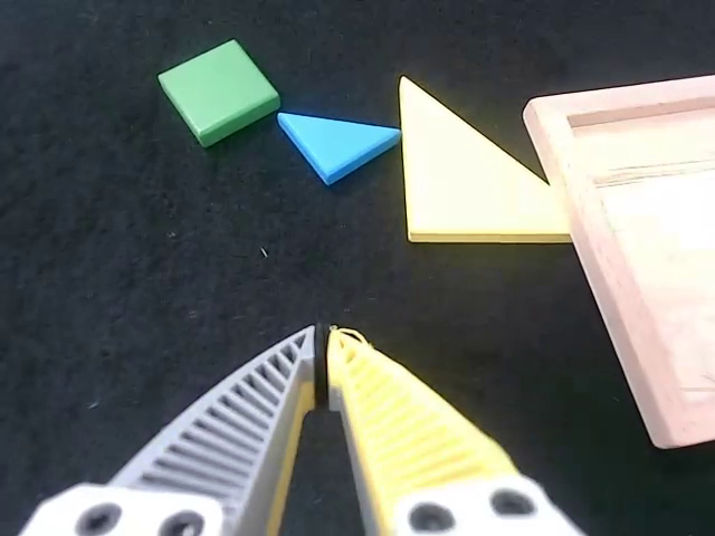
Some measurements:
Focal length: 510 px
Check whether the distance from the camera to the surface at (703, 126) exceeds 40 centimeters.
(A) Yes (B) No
(B)
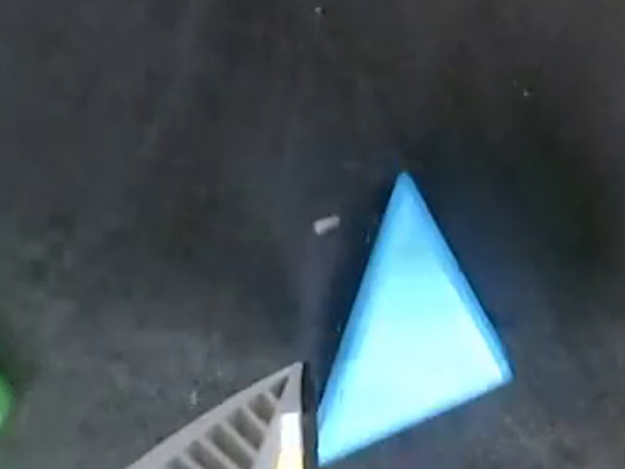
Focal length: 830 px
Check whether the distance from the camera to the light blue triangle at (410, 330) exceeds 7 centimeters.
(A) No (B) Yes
(B)
